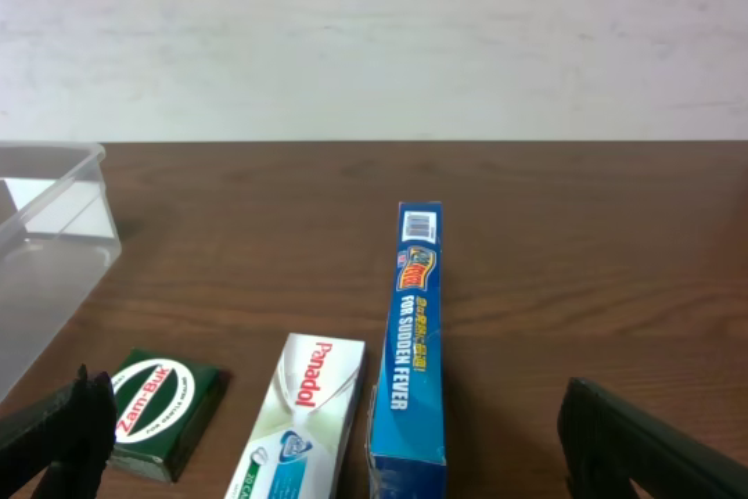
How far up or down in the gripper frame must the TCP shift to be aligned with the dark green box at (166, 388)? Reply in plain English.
The gripper should go 11.0cm down.
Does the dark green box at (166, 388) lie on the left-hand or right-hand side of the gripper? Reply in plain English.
Hmm, left.
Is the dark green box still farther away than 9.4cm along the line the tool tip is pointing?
Yes
